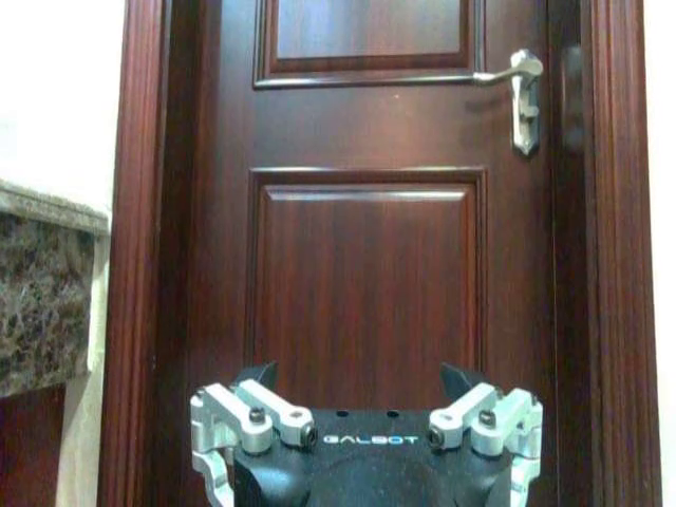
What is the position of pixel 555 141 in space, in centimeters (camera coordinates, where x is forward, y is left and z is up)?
(60.2, -36.8, 15.2)

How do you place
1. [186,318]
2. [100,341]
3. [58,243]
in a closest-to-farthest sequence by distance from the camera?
[58,243]
[100,341]
[186,318]

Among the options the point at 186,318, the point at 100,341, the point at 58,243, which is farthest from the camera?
the point at 186,318

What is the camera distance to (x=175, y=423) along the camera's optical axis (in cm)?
61.3

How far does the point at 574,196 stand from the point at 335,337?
434 millimetres

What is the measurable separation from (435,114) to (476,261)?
21.8 centimetres

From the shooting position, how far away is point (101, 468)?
0.529 meters

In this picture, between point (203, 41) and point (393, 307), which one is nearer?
point (393, 307)

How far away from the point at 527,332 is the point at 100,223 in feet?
2.367

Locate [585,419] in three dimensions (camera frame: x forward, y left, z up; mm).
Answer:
(512, -359, -182)

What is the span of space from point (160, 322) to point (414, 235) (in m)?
0.456

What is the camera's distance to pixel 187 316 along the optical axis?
0.649 meters

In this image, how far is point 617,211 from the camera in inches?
19.68

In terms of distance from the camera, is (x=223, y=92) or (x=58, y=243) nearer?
(x=58, y=243)

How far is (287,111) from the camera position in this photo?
67.0cm

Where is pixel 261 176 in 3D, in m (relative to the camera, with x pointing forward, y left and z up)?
(0.666, 0.160, 0.116)

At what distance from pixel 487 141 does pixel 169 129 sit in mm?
566

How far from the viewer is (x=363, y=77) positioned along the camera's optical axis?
2.170ft

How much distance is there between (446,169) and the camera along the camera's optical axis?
0.635m

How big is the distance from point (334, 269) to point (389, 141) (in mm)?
208

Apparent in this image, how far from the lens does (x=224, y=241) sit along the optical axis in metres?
0.662

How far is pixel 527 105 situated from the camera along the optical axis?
0.615 m

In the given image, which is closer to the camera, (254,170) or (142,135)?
(142,135)
